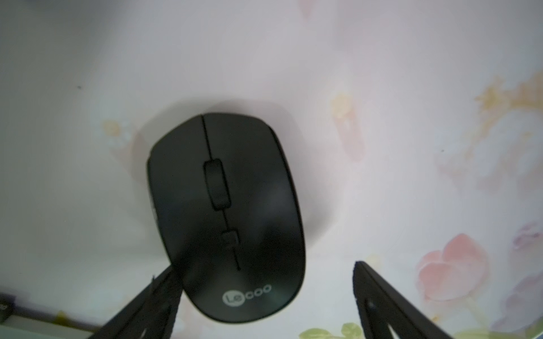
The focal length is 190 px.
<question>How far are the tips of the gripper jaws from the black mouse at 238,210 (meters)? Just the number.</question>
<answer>0.043</answer>
